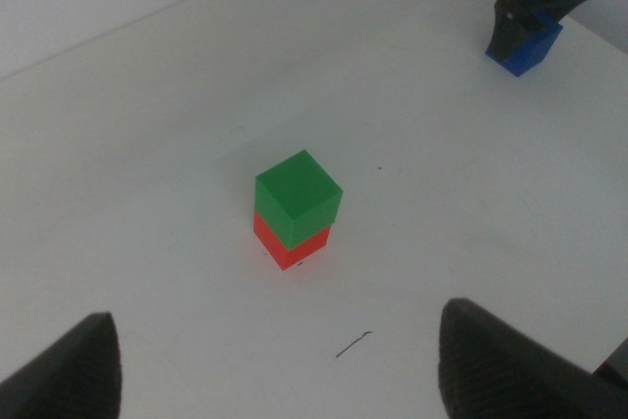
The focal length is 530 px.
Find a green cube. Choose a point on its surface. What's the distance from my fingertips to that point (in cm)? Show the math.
Where the fingertips would meet: at (288, 338), depth ≈ 11.9 cm
Green cube: at (298, 192), depth ≈ 40.5 cm
Ahead = object depth - fingertip depth = 40.5 - 11.9 = 28.6 cm
Right of the fingertips ≈ 1.6 cm
Down from the fingertips ≈ -4.4 cm
Total distance = sqrt(ahead^2 + right^2 + down^2) = sqrt(28.6^2 + 1.6^2 + (-4.4)^2) = 29.0 cm
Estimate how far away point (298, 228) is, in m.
0.41
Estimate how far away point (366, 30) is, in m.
0.65
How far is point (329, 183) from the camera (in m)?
0.41
